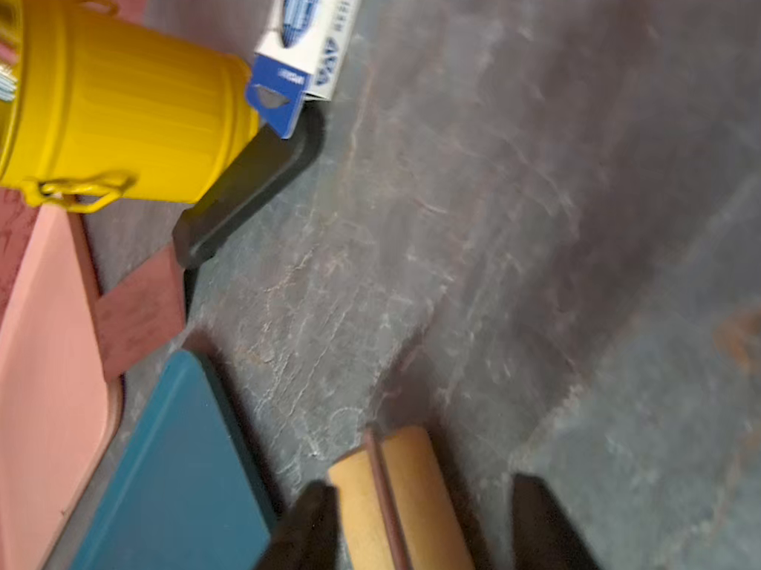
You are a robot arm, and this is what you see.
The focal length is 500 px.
Q1. Side offset from my fingertips to the wooden roller at pixel [438, 551]?
A1. right: 0.6 centimeters

Q2. Side offset from my fingertips to the blue tray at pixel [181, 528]?
A. right: 15.1 centimeters
B. left: 15.1 centimeters
A2. B. left: 15.1 centimeters

Q3. how far ahead along the gripper direction is the blue tray
A. 13.9 centimeters
B. 8.2 centimeters
A3. A. 13.9 centimeters

Q4. how far in front of the tool tip is the wooden roller at pixel [438, 551], along the approach
A. 17.3 centimeters
B. 8.3 centimeters
C. 36.1 centimeters
D. 3.9 centimeters
A4. D. 3.9 centimeters

